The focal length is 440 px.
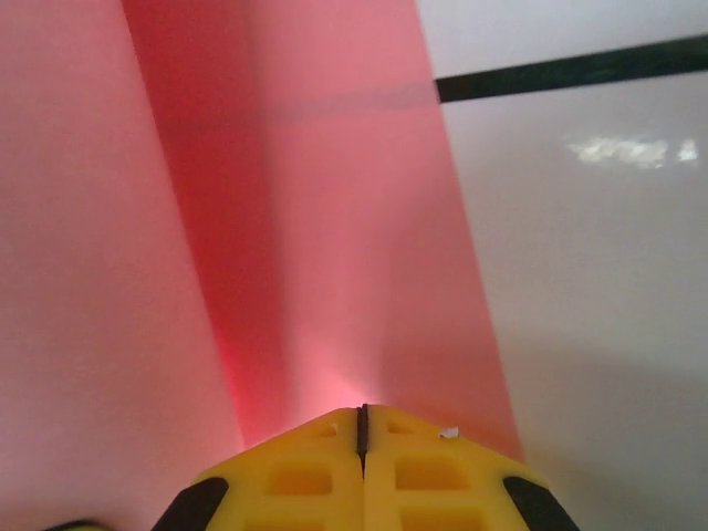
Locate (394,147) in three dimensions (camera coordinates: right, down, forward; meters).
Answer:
(0.008, -0.023, 0.082)

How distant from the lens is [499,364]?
0.079 meters

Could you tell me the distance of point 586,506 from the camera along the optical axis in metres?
0.075

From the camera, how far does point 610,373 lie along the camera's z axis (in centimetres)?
6.7

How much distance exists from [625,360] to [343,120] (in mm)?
65

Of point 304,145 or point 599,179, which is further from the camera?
point 304,145

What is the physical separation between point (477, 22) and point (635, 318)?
50 millimetres

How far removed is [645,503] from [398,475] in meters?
0.039

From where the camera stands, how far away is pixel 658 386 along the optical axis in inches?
2.47

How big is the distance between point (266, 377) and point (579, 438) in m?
0.081

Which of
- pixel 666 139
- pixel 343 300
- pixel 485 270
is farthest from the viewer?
pixel 343 300

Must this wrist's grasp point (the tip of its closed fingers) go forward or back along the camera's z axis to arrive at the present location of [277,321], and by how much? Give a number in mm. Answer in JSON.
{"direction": "forward", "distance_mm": 22}

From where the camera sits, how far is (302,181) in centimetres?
9.8

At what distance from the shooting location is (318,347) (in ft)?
0.361

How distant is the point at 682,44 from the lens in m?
0.051

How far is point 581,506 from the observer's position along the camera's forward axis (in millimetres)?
76

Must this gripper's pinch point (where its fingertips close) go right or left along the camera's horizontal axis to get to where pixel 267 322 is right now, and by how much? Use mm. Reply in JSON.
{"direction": "left", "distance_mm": 25}

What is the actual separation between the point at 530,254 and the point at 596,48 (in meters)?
0.030

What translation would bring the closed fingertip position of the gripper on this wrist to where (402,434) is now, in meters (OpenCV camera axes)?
(0.007, -0.005, -0.016)

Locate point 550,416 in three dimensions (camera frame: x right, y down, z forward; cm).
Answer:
(3.4, 2.5, 7.5)

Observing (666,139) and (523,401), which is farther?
(523,401)

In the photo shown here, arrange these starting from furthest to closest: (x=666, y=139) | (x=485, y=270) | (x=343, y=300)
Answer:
(x=343, y=300) > (x=485, y=270) > (x=666, y=139)

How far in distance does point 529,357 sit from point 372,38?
6.3 cm

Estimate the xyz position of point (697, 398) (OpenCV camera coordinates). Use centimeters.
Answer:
(4.8, 1.8, 6.0)

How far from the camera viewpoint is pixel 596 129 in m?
0.059

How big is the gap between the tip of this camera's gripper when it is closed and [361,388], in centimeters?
1.3
